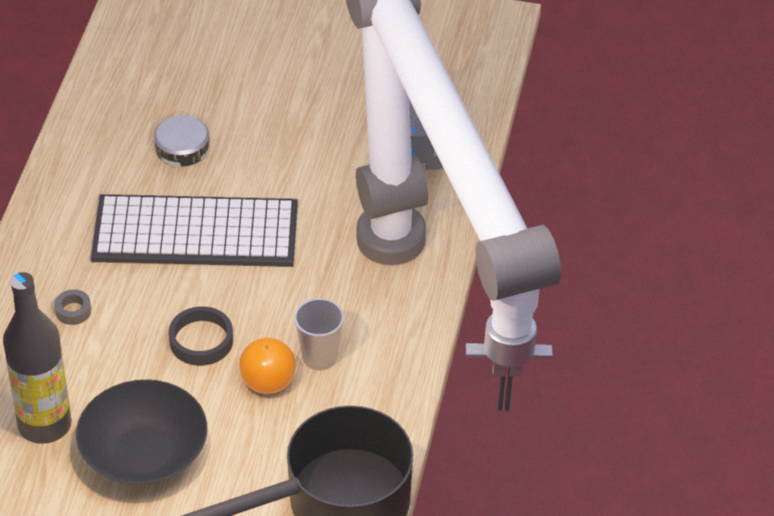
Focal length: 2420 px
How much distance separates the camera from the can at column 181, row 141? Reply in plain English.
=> The can at column 181, row 141 appears at a camera distance of 3.71 meters.
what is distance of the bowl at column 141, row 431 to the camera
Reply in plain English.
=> The bowl at column 141, row 431 has a depth from the camera of 3.38 meters.
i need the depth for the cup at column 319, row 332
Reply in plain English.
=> The camera sees the cup at column 319, row 332 at a depth of 3.47 meters.
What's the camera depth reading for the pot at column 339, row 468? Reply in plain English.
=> The depth of the pot at column 339, row 468 is 3.34 meters.
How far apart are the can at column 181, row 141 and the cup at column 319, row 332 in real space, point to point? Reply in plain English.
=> Between the can at column 181, row 141 and the cup at column 319, row 332, the distance is 0.43 meters.
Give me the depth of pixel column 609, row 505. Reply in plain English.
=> From the lens, pixel column 609, row 505 is about 4.47 meters away.
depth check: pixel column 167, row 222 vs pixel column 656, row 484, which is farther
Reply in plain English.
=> Out of pixel column 167, row 222 and pixel column 656, row 484, the one further from the camera is pixel column 656, row 484.
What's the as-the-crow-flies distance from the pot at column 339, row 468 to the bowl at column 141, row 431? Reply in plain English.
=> The 3D distance between the pot at column 339, row 468 and the bowl at column 141, row 431 comes to 0.28 meters.
